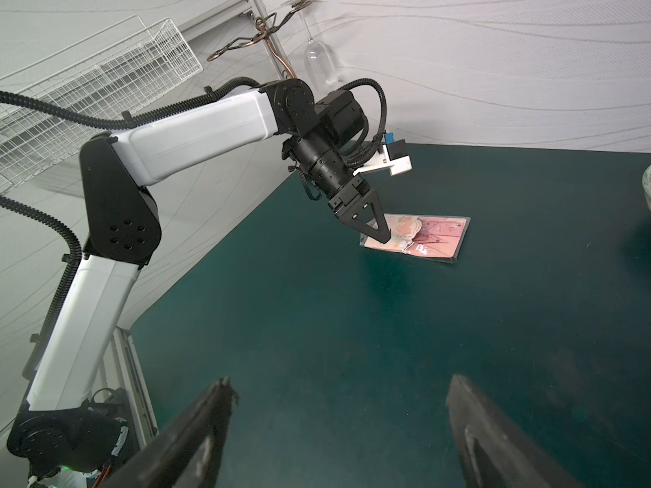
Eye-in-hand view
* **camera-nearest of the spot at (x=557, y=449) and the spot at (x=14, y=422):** The spot at (x=557, y=449).
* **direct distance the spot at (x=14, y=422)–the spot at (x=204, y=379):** 21 centimetres.
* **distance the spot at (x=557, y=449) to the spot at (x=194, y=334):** 55 centimetres.
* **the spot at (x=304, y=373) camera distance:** 39 centimetres.
